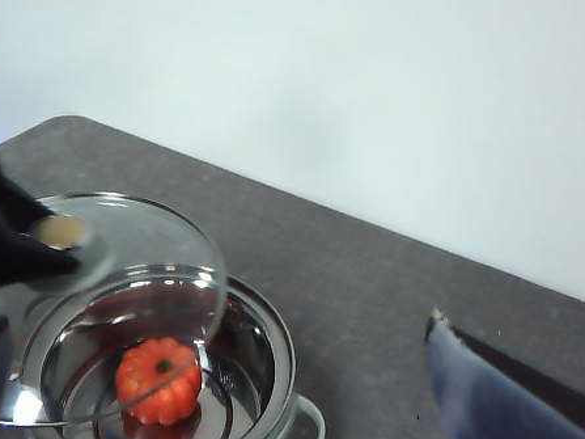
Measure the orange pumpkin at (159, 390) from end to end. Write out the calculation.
Actual size ≈ 7.8 cm
Edges: (152, 339), (164, 425)
Size in the image = √((164 − 152)² + (425 − 339)²) = 87 px
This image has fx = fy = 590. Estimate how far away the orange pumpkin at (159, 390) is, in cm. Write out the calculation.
Distance = focal length × actual size ÷ size in the image = 590 × 7.8 ÷ 87 = 52.9 cm
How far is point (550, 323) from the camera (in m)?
0.733
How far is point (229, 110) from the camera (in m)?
0.934
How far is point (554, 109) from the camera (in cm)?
67.4
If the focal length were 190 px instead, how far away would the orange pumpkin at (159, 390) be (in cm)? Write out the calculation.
Distance = focal length × actual size ÷ size in the image = 190 × 7.8 ÷ 87 = 17.0 cm
